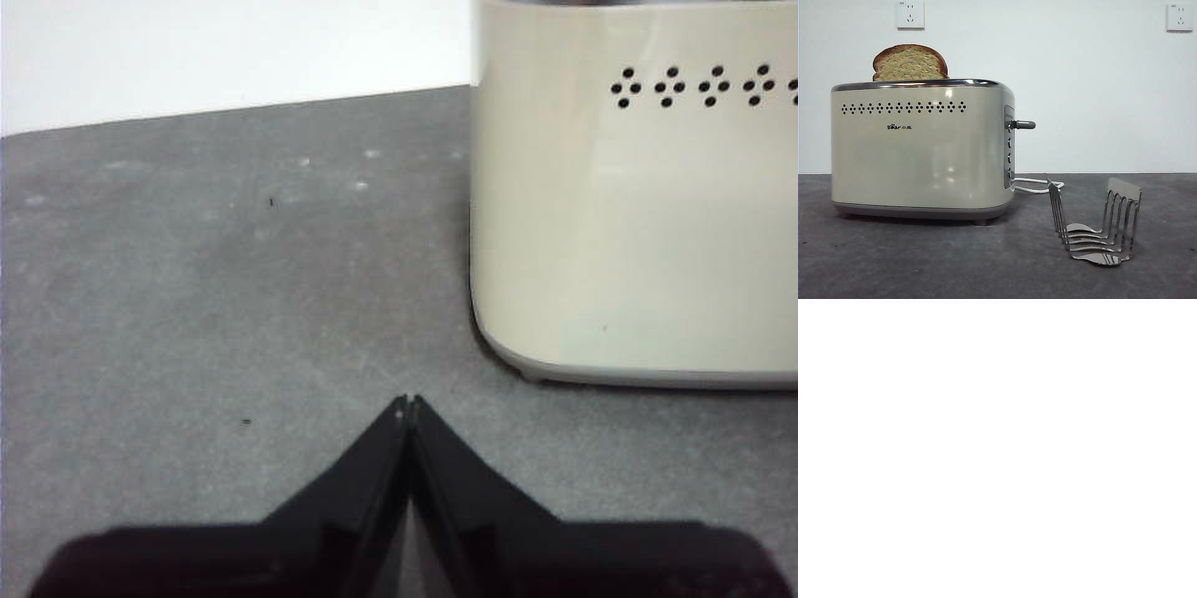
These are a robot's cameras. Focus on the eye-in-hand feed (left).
In this image, the depth of the toaster at pixel (636, 187) is roughly 19.8 cm.
The surface at (683, 478) sits deeper in the scene than the surface at (418, 442), by 12.6 cm.
From the viewpoint of this photo, the surface at (350, 293) is 35.4 cm away.
From the camera's viewpoint, the farther of the surface at (393, 295) and the surface at (365, 70) is the surface at (365, 70).
The distance between the lens and the surface at (309, 171) is 51.2 cm.
The camera sees the surface at (357, 180) at a depth of 49.1 cm.
